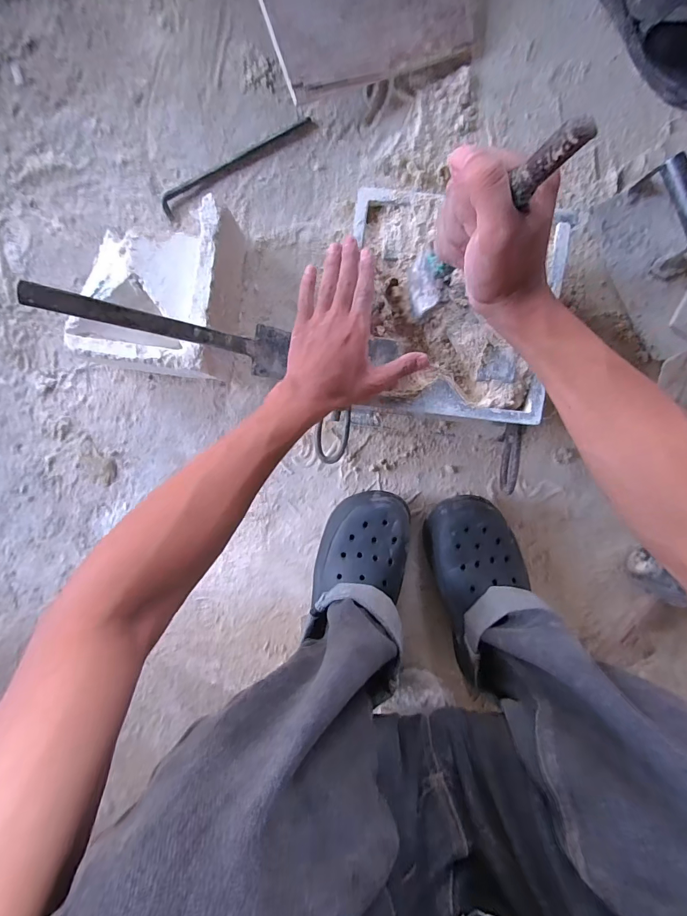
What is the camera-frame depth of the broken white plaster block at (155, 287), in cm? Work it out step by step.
Edges: (208, 194), (208, 379)
Actual size across the view ≈ 23.4 cm
Apparent size = 379 - 194 = 185 px
Focal length ≈ 400 px
Distance from the camera = focal length × actual size / apparent size = 400 × 23.4 / 185 = 50.6 cm
